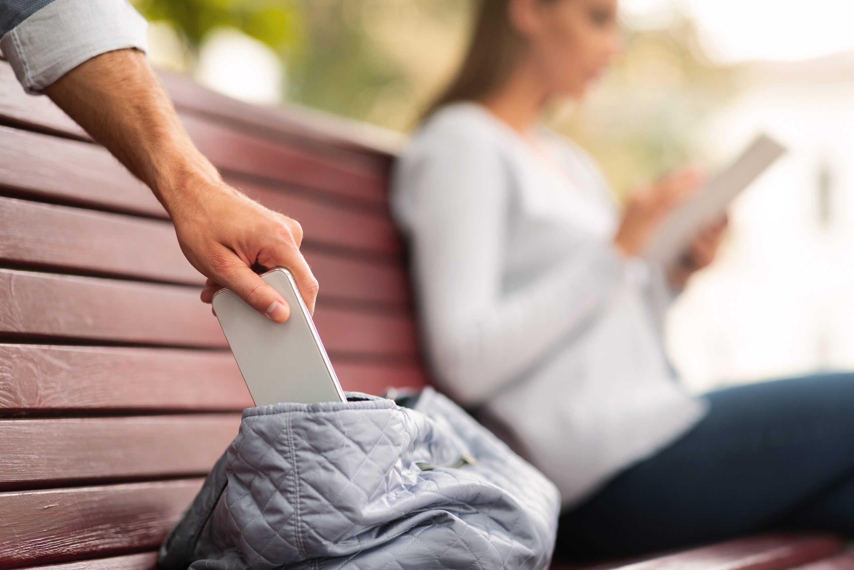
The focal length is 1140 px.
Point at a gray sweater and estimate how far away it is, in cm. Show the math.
Position in the image: (535, 297)
Opposite edges: (440, 113), (624, 465)
Size in the image = sqrt((624 - 440)^2 + (465 - 113)^2) = 397 px
Real size ≈ 53.5 cm
Depth = focal length * real size / size in the image = 1140 * 53.5 / 397 = 153.6 cm
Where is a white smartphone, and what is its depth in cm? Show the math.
Position in the image: (278, 348)
Opposite edges: (227, 290), (318, 401)
Size in the image = sqrt((318 - 227)^2 + (401 - 290)^2) = 144 px
Real size ≈ 12.7 cm
Depth = focal length * real size / size in the image = 1140 * 12.7 / 144 = 100.5 cm
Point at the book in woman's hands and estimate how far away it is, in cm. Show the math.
Position in the image: (711, 201)
Opposite edges: (649, 259), (775, 141)
Size in the image = sqrt((775 - 649)^2 + (259 - 141)^2) = 173 px
Real size ≈ 23.9 cm
Depth = focal length * real size / size in the image = 1140 * 23.9 / 173 = 157.5 cm
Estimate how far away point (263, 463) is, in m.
0.979
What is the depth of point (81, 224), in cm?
124.4
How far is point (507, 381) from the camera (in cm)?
152.8
